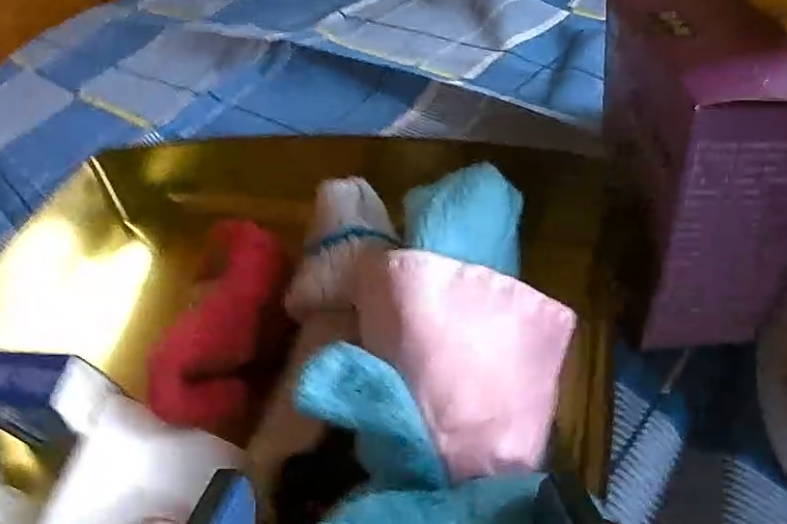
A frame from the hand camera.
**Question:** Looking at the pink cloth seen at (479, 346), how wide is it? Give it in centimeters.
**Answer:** approx. 5.2 centimeters

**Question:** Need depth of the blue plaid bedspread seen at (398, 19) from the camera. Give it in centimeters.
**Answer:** approx. 45.5 centimeters

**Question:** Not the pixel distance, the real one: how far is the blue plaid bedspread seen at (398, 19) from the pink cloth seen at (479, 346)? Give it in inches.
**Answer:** approx. 15.9 inches

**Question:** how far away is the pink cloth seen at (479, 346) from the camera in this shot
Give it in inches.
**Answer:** approx. 5.8 inches

